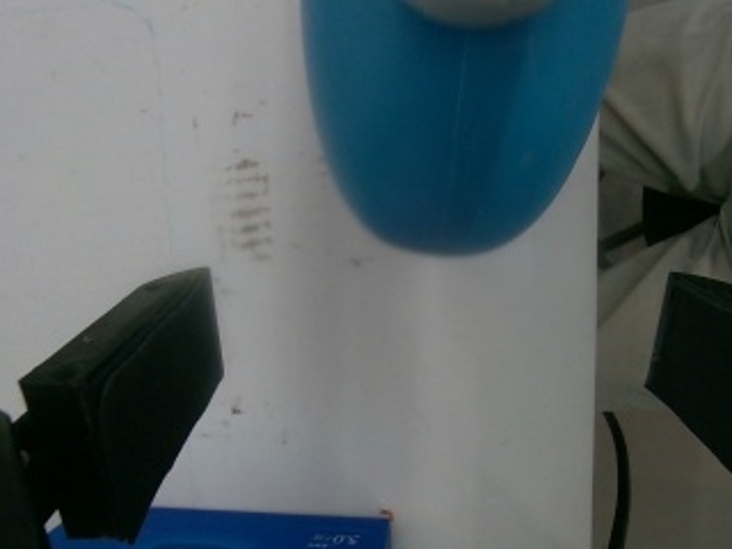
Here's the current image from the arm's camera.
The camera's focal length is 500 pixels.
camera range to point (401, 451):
35.8 cm.
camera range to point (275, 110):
34.7 cm.
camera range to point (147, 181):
36.6 cm.
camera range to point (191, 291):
9.1 cm.
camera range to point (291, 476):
37.2 cm.
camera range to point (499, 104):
6.8 cm.
